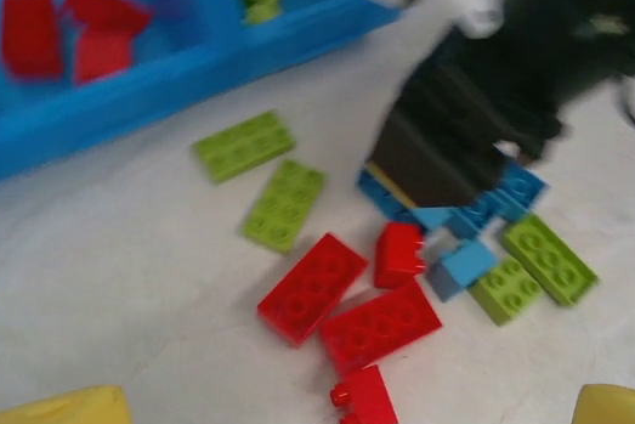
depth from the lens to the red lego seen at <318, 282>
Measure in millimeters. 276 millimeters
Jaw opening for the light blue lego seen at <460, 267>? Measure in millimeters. 22 millimeters
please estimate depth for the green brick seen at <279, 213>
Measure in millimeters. 303 millimeters
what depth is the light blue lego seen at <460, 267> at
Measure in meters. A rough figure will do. 0.28 meters
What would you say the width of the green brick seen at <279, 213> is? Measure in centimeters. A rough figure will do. 3 centimeters
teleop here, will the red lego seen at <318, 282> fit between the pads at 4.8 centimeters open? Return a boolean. true
